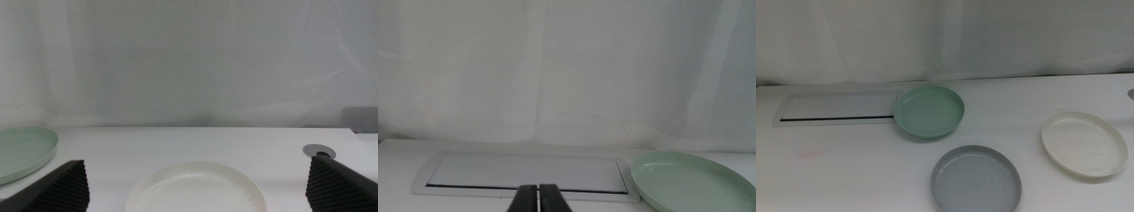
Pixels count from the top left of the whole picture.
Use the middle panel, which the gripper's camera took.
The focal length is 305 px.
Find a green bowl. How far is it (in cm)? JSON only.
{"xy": [692, 181], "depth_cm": 46.8}
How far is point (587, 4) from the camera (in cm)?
48.2
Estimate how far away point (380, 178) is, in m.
0.453
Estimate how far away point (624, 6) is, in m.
0.485
